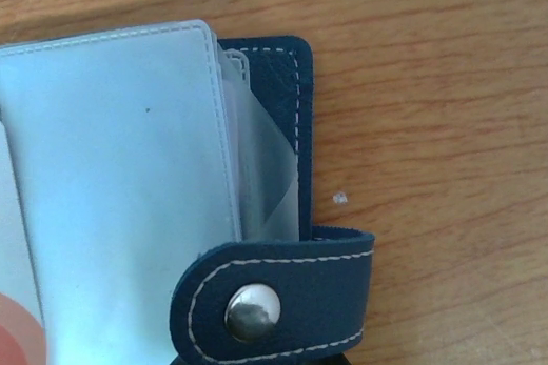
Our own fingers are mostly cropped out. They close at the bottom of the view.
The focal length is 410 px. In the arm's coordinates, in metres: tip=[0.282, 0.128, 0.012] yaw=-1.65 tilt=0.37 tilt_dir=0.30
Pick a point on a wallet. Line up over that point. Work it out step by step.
Wallet: at (168, 187)
Going straight down, the gripper lands at: (266, 347)
Offset right in the picture ~ -0.020 m
Offset up in the picture ~ 0.038 m
Picture right, in the arm's axes = (cos(yaw), sin(yaw)) = (cos(-1.65), sin(-1.65)) = (-0.079, -0.997)
Picture up, in the arm's axes = (-sin(yaw), cos(yaw)) = (0.997, -0.079)
Move = offset right * picture right + offset up * picture up = -0.020 * (-0.079, -0.997) + 0.038 * (0.997, -0.079) = (0.039, 0.017) m
Goal = tip + move = (0.282, 0.128) + (0.039, 0.017) = (0.321, 0.145) m
Length of the move = sqrt(0.039**2 + 0.017**2) = 0.043 m
Already lined up (within 0.02 m)? 0.043 >= 0.02, so no
